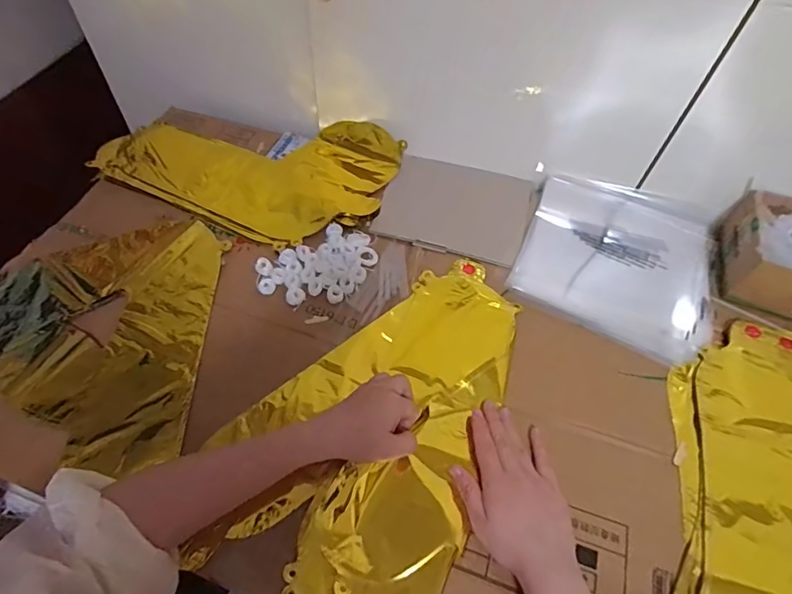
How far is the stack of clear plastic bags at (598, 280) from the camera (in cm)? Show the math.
Opposite edges: (516, 258), (712, 331)
Real span ~ 26.0 cm
Apparent span = sqrt((712 - 516)**2 + (331 - 258)**2) = 209 px
Focal length ~ 480 px
Depth = focal length * real span / apparent span = 480 * 26.0 / 209 = 59.7 cm
